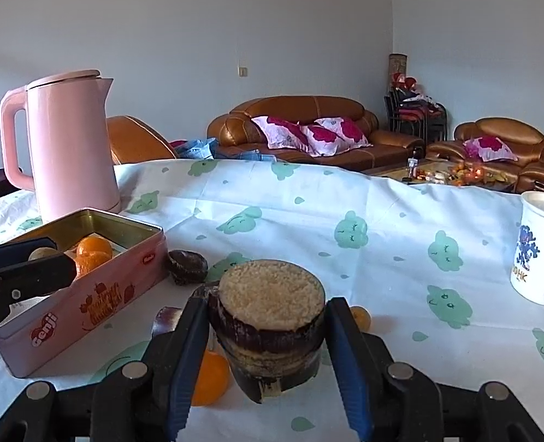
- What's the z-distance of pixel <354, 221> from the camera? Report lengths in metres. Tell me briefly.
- Around 0.425 meters.
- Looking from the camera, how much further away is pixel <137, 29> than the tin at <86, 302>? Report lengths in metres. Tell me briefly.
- 1.963 meters, approximately.
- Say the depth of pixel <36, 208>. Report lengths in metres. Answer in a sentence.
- I'd say 0.498 meters.
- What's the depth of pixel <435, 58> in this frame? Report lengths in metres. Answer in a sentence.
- Pixel <435, 58> sits about 3.694 meters away.
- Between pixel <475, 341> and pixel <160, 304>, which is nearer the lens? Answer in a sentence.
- The nearer one is pixel <475, 341>.
